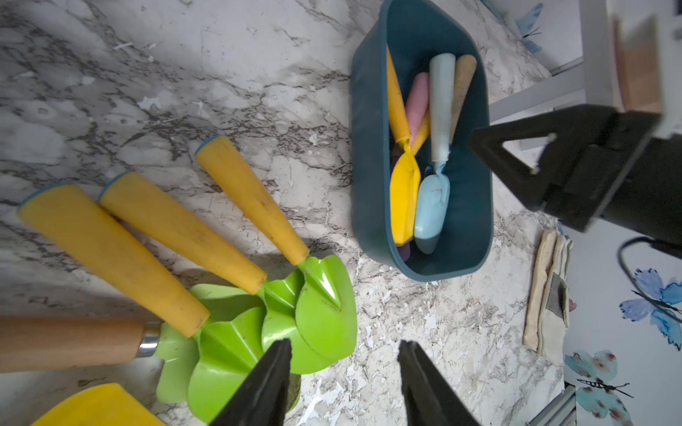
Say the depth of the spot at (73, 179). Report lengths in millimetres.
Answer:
around 139mm
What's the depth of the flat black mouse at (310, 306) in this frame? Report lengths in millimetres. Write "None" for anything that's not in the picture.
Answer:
None
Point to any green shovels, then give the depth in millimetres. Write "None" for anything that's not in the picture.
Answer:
(318, 310), 189mm
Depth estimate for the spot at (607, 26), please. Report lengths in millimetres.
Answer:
around 198mm
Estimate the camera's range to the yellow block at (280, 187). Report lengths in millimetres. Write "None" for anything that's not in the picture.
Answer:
None
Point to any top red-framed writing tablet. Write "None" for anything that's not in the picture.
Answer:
None
